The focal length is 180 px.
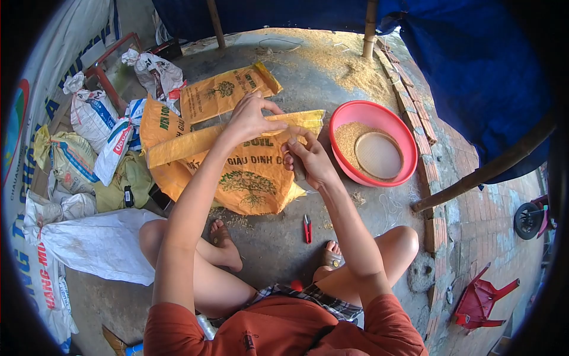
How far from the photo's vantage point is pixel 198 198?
0.904 ft

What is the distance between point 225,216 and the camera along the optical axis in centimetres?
73.4

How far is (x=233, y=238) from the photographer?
2.294 feet

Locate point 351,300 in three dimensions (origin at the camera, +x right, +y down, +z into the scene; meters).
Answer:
(0.166, 0.299, 0.343)

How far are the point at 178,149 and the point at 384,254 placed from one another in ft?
1.620

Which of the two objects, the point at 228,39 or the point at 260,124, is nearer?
the point at 260,124

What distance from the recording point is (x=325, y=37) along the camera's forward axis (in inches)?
55.98

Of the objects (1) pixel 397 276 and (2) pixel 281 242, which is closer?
(1) pixel 397 276

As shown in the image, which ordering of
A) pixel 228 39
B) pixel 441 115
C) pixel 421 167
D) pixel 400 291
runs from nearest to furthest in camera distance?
1. pixel 441 115
2. pixel 400 291
3. pixel 421 167
4. pixel 228 39

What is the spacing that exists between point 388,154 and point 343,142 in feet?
0.839

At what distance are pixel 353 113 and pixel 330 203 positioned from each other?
73.3cm

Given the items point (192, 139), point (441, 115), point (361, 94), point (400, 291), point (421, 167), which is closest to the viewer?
point (192, 139)

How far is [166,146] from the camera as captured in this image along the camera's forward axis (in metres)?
0.338

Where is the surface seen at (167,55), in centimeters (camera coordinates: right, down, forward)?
(-117.6, -124.4, 127.0)

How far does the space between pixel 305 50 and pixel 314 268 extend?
61.58 inches

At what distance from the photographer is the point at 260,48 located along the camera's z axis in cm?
123.5

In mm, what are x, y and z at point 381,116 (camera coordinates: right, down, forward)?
(543, -332, 858)

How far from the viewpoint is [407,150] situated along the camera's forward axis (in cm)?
77.0

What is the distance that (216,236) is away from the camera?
0.654 meters

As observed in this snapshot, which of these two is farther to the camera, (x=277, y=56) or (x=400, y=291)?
(x=277, y=56)

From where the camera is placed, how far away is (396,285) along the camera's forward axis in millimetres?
599

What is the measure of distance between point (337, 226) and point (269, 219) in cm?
45.3

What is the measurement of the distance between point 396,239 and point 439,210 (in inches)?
25.25
